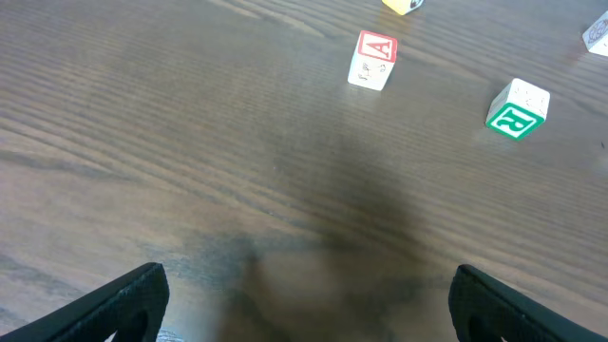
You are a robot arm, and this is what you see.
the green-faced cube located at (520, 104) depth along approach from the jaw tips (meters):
0.155
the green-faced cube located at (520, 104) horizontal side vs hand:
right
